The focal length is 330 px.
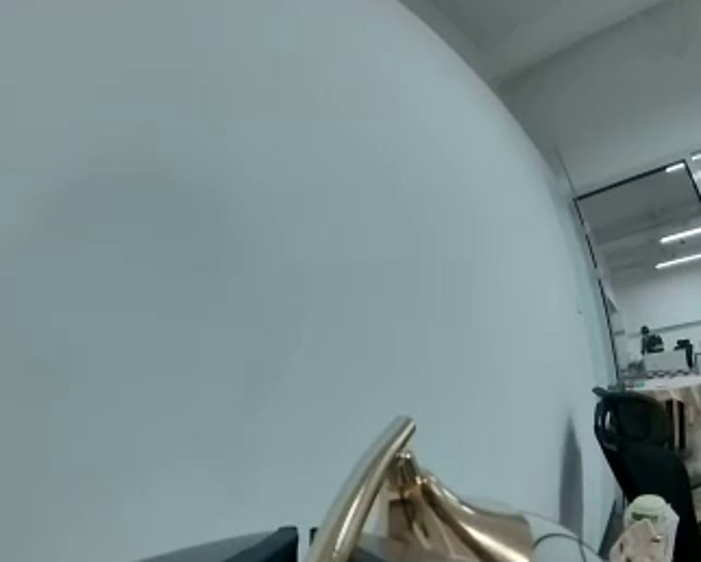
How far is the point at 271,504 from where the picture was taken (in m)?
0.24

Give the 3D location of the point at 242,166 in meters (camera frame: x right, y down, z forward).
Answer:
(-0.112, -0.127, 0.347)

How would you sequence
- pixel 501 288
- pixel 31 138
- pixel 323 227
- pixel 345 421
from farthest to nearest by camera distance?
pixel 501 288
pixel 323 227
pixel 345 421
pixel 31 138

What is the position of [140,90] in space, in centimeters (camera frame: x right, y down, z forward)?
(-20.5, -21.0, 29.2)

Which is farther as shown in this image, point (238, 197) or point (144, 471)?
point (238, 197)

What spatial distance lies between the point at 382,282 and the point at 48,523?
428 millimetres

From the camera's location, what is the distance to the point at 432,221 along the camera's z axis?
23.45 inches

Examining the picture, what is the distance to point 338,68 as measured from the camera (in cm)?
56.7

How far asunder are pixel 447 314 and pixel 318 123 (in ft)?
1.14

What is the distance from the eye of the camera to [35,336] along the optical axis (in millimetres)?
167

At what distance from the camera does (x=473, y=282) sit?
25.27 inches

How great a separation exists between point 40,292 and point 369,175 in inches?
17.28

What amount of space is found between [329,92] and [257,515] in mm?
582

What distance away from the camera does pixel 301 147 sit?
0.42 m

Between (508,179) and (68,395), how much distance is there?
4.094ft

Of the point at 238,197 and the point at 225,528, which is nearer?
the point at 225,528

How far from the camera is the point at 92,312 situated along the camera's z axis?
0.659 ft

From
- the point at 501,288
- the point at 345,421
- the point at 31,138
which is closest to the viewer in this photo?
the point at 31,138

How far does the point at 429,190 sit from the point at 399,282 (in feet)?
0.81

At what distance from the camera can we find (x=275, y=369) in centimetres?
29.2

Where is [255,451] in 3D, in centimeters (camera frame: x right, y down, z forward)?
(-8.1, 14.7, 25.0)

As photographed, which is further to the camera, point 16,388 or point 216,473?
point 216,473

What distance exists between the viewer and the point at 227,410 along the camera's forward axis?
24.7 cm
